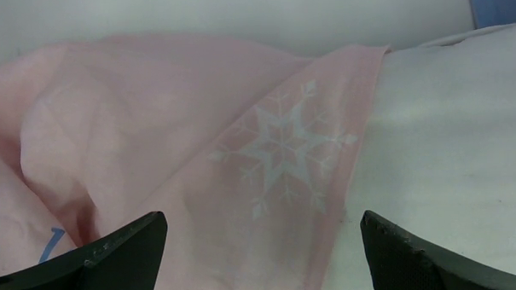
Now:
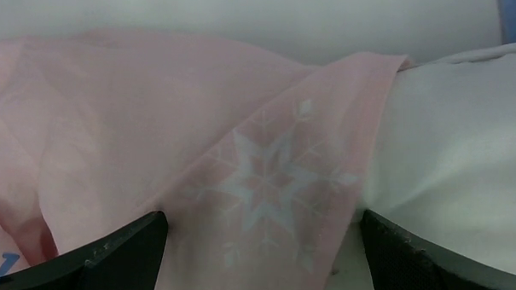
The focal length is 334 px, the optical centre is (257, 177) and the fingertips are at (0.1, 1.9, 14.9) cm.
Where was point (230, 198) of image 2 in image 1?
[252, 160]
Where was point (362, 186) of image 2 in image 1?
[361, 143]
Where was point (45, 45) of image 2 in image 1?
[83, 47]
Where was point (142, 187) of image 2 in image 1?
[177, 156]
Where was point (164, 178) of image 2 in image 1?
[194, 150]
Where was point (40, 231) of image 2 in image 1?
[76, 213]
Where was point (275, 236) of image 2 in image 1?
[295, 188]
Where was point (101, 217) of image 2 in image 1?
[142, 186]
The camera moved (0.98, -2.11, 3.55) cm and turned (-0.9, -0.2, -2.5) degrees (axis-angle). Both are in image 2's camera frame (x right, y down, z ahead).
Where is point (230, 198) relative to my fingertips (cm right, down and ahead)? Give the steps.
In image 1: (252, 160)
Lens distortion: small
Corrected for the turn = (252, 160) rotated by (0.9, 0.2, 2.5) degrees = (254, 155)
Disparity in y = 155 - 198 = -43 px
Pixels from centre = 155 - 177 = -22 px
Depth = (focal length × move down - pixels from centre × move ahead) / disparity = (334 × (-2.11) - (-22) × 3.55) / (-43) = (-704.74 - (-78.1)) / (-43) = -626.64 / (-43) = 14.6 cm
Right of the camera = (x - centre x) × depth / focal length = (230 - 257) × 14.6 / 334 = -1.2 cm
Down from the camera = (y - centre y) × depth / focal length = (198 - 177) × 14.6 / 334 = 0.9 cm
From the fingertips = (right, down, depth) - fingertips = (-1.2, 0.9, 14.6) - (0.1, 1.9, 14.9) = (-1.3, -1.0, -0.3) cm
If I closed now, would that point be between the fingertips? maybe
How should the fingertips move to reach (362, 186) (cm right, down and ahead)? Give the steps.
In image 1: (361, 143)
Lens distortion: small
Corrected for the turn = (361, 143) rotated by (0.9, 0.2, 2.5) degrees = (364, 142)
Disparity in y = 142 - 186 = -44 px
Pixels from centre = 142 - 177 = -35 px
Depth = (focal length × move down - pixels from centre × move ahead) / disparity = (334 × (-2.11) - (-35) × 3.55) / (-44) = (-704.74 - (-124.25)) / (-44) = -580.49 / (-44) = 13.2 cm
Right of the camera = (x - centre x) × depth / focal length = (362 - 257) × 13.2 / 334 = 4.1 cm
Down from the camera = (y - centre y) × depth / focal length = (186 - 177) × 13.2 / 334 = 0.4 cm
From the fingertips = (right, down, depth) - fingertips = (4.1, 0.4, 13.2) - (0.1, 1.9, 14.9) = (4.0, -1.5, -1.7) cm
If I closed now, would that point be between the fingertips? no
